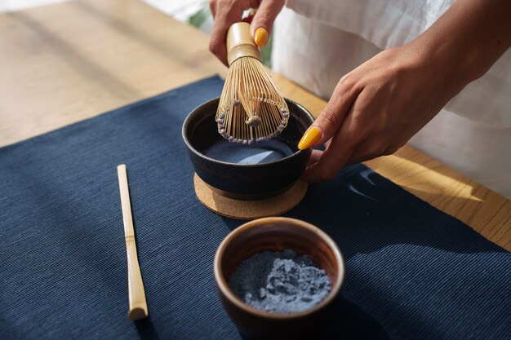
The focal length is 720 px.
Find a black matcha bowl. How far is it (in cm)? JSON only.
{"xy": [245, 173], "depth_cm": 60.6}
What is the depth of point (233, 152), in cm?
67.4
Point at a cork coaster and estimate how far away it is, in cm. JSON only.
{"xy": [249, 205], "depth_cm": 65.2}
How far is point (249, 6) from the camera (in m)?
0.76
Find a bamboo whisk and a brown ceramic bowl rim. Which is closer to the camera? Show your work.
Bamboo whisk: at (248, 94), depth ≈ 64.2 cm
Brown ceramic bowl rim: at (264, 313), depth ≈ 49.6 cm
Compare the depths: 49.6 < 64.2
Closer: brown ceramic bowl rim
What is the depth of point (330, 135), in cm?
63.6
